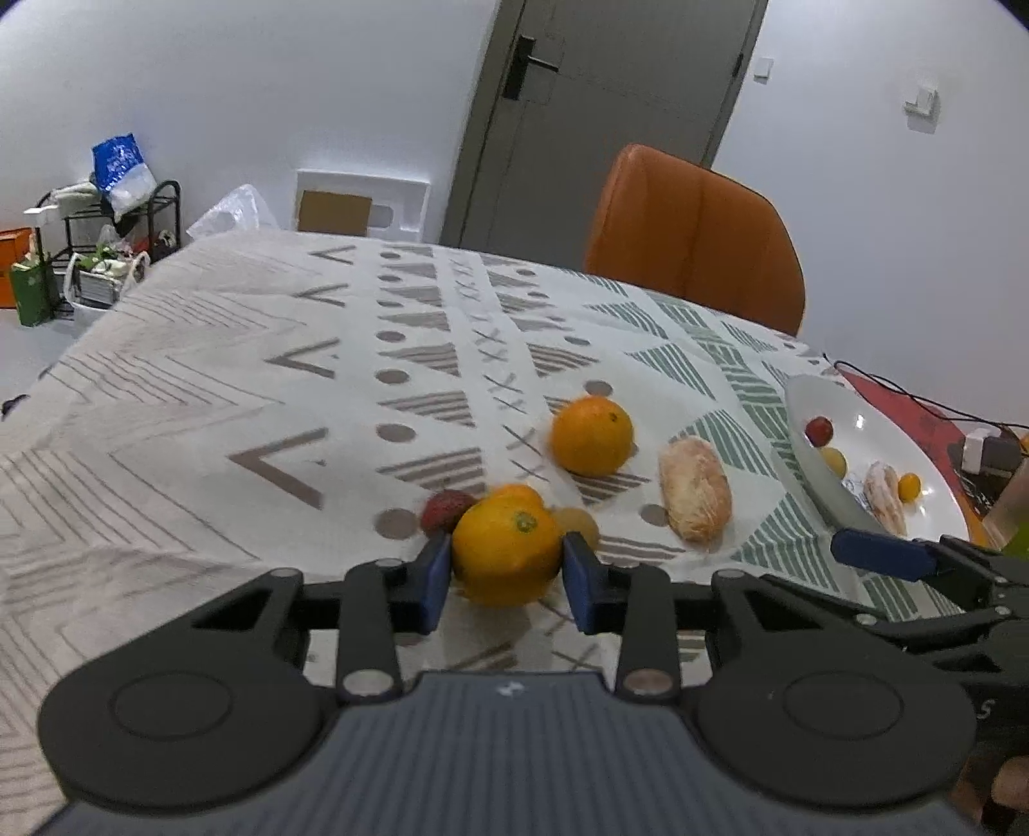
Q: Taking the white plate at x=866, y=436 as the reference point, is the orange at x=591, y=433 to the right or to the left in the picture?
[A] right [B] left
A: [B] left
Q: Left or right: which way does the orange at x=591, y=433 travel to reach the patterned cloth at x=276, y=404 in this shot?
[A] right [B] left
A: [B] left
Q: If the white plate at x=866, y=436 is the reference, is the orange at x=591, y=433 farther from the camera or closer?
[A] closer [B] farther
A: [A] closer
